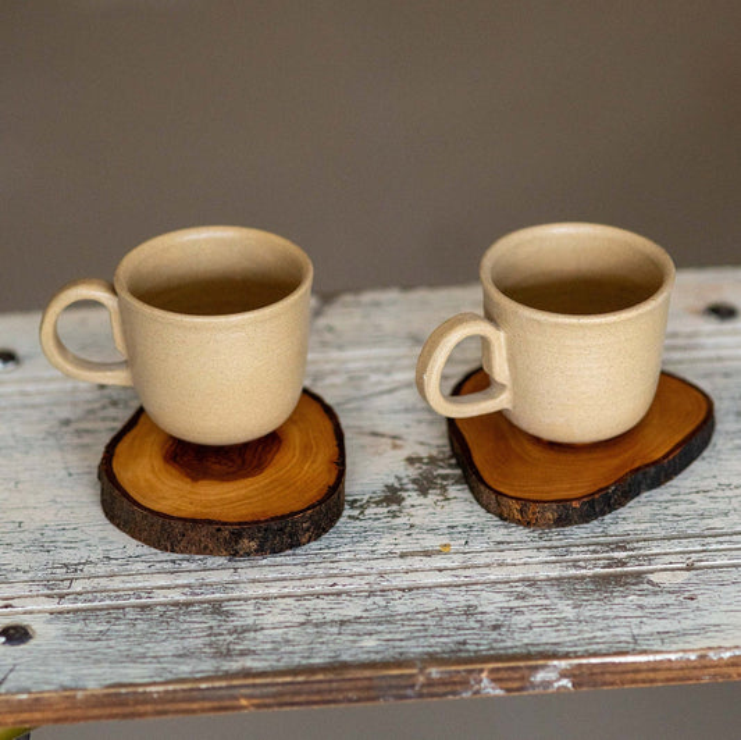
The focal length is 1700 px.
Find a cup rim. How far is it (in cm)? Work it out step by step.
Position in the image: (205, 234)
Opposite edges: (114, 276), (313, 269)
Size in the image = √((313 − 114)² + (276 − 269)²) = 199 px
Real size ≈ 7.9 cm
Distance = focal length × real size ÷ size in the image = 1700 × 7.9 ÷ 199 = 67.5 cm
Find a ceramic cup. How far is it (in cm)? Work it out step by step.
Position in the image: (202, 330)
Opposite edges: (41, 327), (307, 333)
Size in the image = √((307 − 41)² + (333 − 327)²) = 266 px
Real size ≈ 10.6 cm
Distance = focal length × real size ÷ size in the image = 1700 × 10.6 ÷ 266 = 67.7 cm
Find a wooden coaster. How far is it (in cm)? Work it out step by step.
Position in the image: (579, 468)
Opposite edges: (465, 476), (709, 437)
Size in the image = √((709 − 465)² + (476 − 437)²) = 247 px
Real size ≈ 10.0 cm
Distance = focal length × real size ÷ size in the image = 1700 × 10.0 ÷ 247 = 68.8 cm
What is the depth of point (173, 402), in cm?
66.8
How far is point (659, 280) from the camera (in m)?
0.681
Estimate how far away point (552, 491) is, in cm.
67.2
